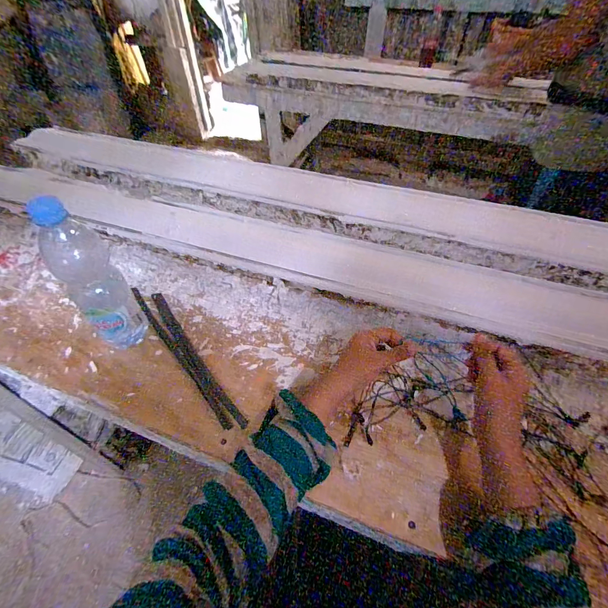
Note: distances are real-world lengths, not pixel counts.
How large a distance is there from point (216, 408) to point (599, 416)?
0.511 metres

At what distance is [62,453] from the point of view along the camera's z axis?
120.7 cm

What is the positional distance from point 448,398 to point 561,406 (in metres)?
0.149

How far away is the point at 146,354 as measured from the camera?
509mm

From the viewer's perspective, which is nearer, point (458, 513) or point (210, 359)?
point (458, 513)

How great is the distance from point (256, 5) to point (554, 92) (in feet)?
6.690

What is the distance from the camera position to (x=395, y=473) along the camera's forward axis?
401mm

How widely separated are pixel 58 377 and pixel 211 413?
24.6 cm

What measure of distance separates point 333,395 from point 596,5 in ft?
3.962

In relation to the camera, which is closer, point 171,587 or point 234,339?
point 171,587

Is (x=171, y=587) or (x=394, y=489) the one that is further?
(x=394, y=489)

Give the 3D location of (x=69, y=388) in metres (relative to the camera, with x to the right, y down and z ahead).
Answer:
(-0.340, 0.122, 0.488)

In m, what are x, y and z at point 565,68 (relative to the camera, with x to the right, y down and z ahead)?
(0.743, -0.669, 0.921)

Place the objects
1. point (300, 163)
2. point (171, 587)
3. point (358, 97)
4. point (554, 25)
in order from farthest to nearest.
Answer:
point (300, 163)
point (358, 97)
point (554, 25)
point (171, 587)

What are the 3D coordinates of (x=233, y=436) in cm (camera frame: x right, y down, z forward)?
(-9.1, 17.0, 43.0)

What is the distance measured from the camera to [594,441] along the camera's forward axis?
1.381ft

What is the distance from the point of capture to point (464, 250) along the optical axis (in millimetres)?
624

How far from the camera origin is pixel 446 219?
624mm

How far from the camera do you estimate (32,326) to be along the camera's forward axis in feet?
1.802

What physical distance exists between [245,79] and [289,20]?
0.768m

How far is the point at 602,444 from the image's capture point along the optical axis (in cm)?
41.8

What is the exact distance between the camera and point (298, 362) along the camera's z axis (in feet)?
1.635

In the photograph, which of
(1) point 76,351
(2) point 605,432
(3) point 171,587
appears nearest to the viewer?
(3) point 171,587
